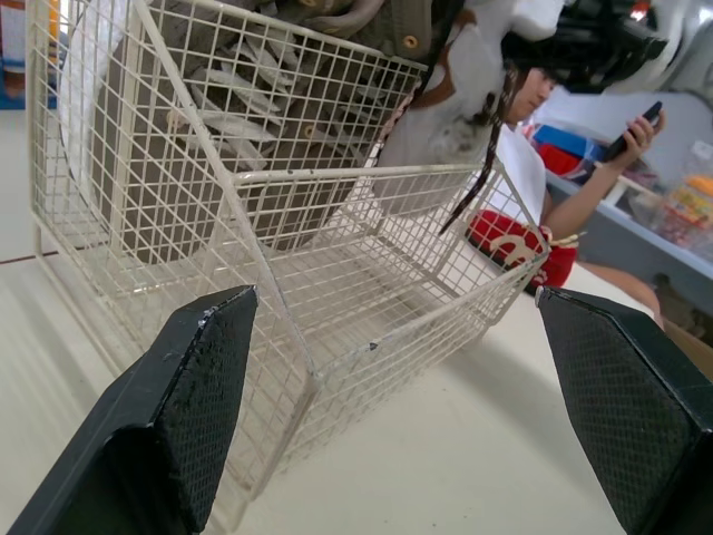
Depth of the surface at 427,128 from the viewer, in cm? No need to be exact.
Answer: 28 cm
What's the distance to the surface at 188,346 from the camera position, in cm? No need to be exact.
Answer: 7 cm
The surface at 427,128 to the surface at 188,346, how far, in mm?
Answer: 247 mm
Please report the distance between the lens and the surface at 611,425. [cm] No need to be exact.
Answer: 7 cm
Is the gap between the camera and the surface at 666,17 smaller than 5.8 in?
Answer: no
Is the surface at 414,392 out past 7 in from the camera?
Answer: yes
